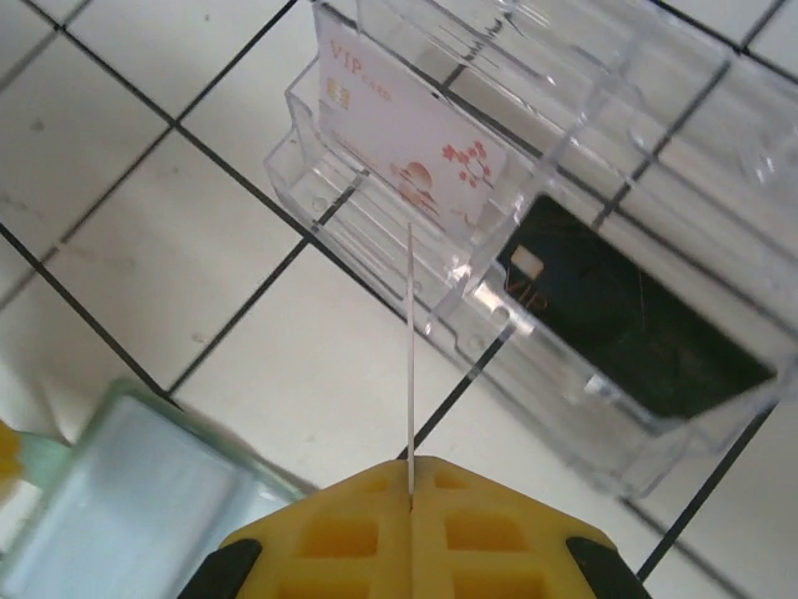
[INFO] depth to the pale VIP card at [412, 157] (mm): 185
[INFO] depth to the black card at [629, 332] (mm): 156
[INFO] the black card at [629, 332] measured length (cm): 8.1
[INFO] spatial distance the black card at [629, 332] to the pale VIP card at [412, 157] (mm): 98
